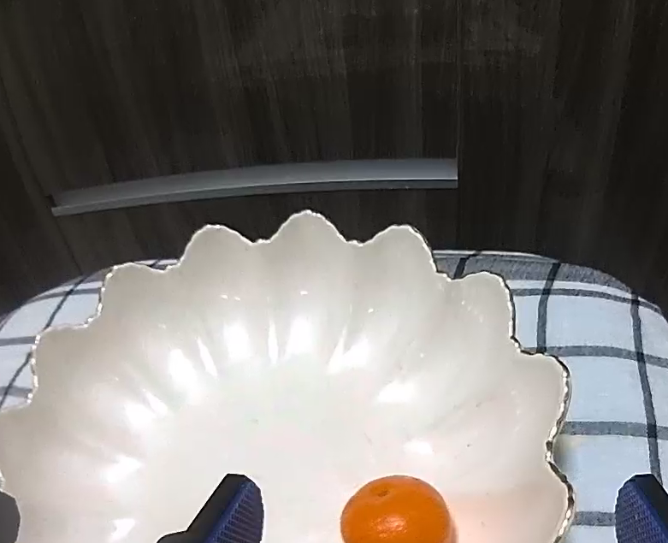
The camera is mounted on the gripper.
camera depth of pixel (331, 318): 310mm
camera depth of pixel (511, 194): 595mm
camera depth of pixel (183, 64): 554mm
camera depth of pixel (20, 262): 801mm
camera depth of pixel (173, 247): 729mm
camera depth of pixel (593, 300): 311mm
